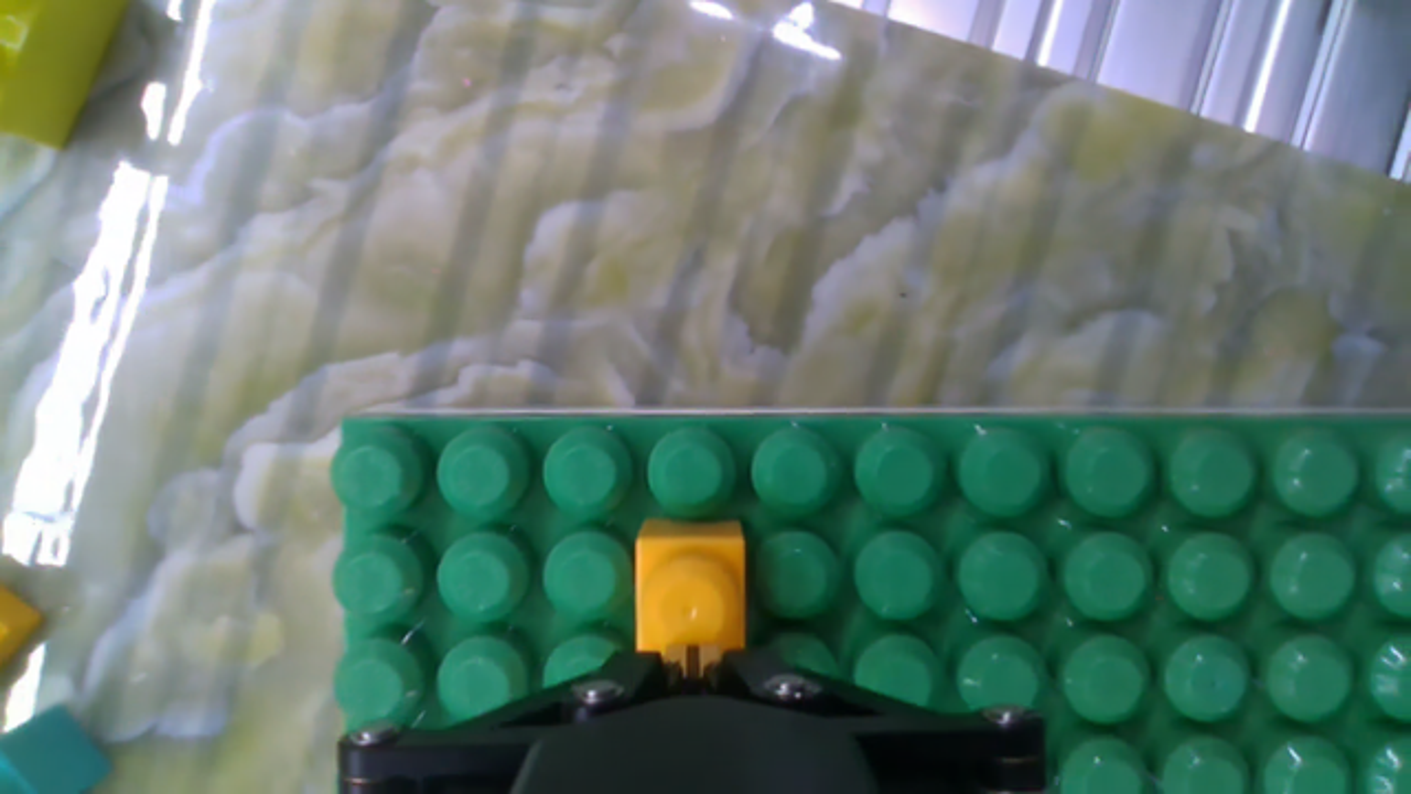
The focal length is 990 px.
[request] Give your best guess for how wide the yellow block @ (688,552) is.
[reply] 1.2 inches
